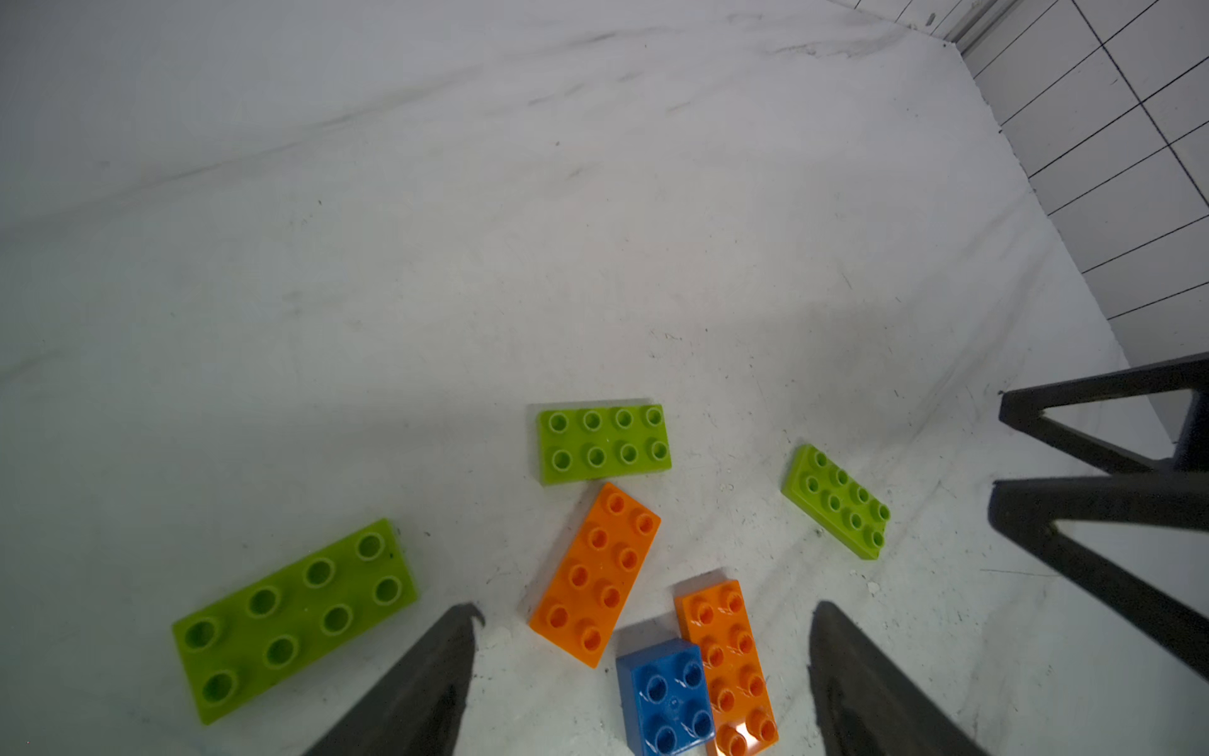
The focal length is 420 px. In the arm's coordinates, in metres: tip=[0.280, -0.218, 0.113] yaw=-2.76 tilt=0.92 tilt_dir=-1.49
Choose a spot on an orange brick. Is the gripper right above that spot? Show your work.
Orange brick: pixel (585, 596)
Spot straight below the gripper: (533, 595)
Error right in the image: about 0.020 m
Error up in the image: about -0.001 m
Image right, in the arm's axes = (cos(yaw), sin(yaw)) = (cos(-2.76), sin(-2.76)) = (-0.928, -0.372)
Image up, in the arm's axes = (-sin(yaw), cos(yaw)) = (0.372, -0.928)
Move = error right * image right + error up * image up = 0.020 * (-0.928, -0.372) + (-0.001) * (0.372, -0.928) = (-0.019, -0.007) m
Target = tip + move = (0.280, -0.218) + (-0.019, -0.007) = (0.261, -0.225) m
Length of the move = sqrt((-0.019)^2 + (-0.007)^2) = 0.02025 m
Lined up (within 0.02 m)? 0.02025 >= 0.02, so no
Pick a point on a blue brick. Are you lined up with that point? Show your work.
Blue brick: pixel (661, 673)
Spot straight below the gripper: (533, 595)
Error right in the image: about 0.050 m
Error up in the image: about -0.026 m
Image right, in the arm's axes = (cos(yaw), sin(yaw)) = (cos(-2.76), sin(-2.76)) = (-0.928, -0.372)
Image up, in the arm's axes = (-sin(yaw), cos(yaw)) = (0.372, -0.928)
Move = error right * image right + error up * image up = 0.050 * (-0.928, -0.372) + (-0.026) * (0.372, -0.928) = (-0.056, 0.006) m
Target = tip + move = (0.280, -0.218) + (-0.056, 0.006) = (0.224, -0.212) m
Length of the move = sqrt((-0.056)^2 + 0.006^2) = 0.056 m
Lined up (within 0.02 m)? 0.056 >= 0.02, so no
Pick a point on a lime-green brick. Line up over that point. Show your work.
Lime-green brick: pixel (300, 612)
Spot straight below the gripper: (533, 595)
Error right in the image: about -0.081 m
Error up in the image: about -0.003 m
Image right, in the arm's axes = (cos(yaw), sin(yaw)) = (cos(-2.76), sin(-2.76)) = (-0.928, -0.372)
Image up, in the arm's axes = (-sin(yaw), cos(yaw)) = (0.372, -0.928)
Move = error right * image right + error up * image up = -0.081 * (-0.928, -0.372) + (-0.003) * (0.372, -0.928) = (0.074, 0.033) m
Target = tip + move = (0.280, -0.218) + (0.074, 0.033) = (0.354, -0.185) m
Length of the move = sqrt(0.074^2 + 0.033^2) = 0.081 m
Lined up to begin with (within 0.02 m)? 0.081 >= 0.02, so no
